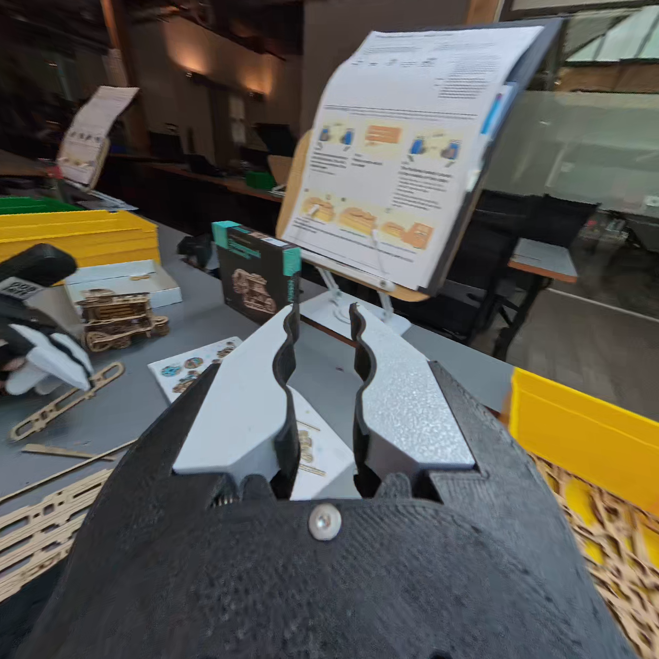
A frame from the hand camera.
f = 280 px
* **farther target (the surface at (580,224), the surface at (285,268)):** surface at (580,224)
* **the surface at (423,164) depth from viewpoint (cm):** 40.7
* **the surface at (635,43) z distance from camera (cm):** 263.0
* **the surface at (61,9) z distance from camera (cm):** 385.2
* **the surface at (378,285) vs the surface at (286,453) farther:** surface at (378,285)
* **distance from the surface at (285,268) to the surface at (423,164) (cm):** 25.6
